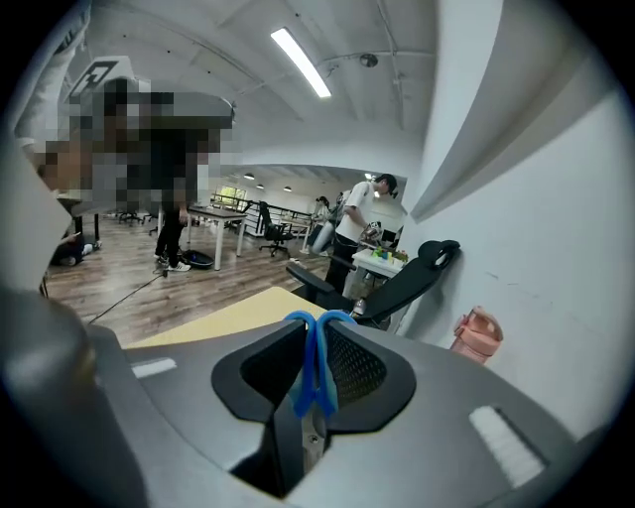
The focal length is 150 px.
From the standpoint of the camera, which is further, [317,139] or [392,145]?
[317,139]

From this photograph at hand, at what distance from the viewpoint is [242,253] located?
264.3cm

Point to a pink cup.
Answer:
(474,337)

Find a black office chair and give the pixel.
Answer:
(397,280)

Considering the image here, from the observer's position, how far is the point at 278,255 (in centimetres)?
302.5

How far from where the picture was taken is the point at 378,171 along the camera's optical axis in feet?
7.99

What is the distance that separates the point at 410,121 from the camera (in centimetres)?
179.8

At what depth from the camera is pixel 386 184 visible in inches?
52.67

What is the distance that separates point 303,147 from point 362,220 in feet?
9.46

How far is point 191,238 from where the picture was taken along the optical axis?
103.21 inches

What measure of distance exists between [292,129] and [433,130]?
11.205ft

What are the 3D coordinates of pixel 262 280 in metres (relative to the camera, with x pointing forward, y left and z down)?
(1.924, 0.756, 0.420)

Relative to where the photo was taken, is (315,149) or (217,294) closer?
(217,294)

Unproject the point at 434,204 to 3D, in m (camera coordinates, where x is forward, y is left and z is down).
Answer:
(1.233, -1.136, -0.436)

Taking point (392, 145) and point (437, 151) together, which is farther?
point (392, 145)

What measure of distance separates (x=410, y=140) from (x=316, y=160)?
6.344ft

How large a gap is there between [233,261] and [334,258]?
185.5cm

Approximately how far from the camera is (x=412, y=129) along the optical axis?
197.0 cm

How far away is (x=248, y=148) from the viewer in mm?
4022
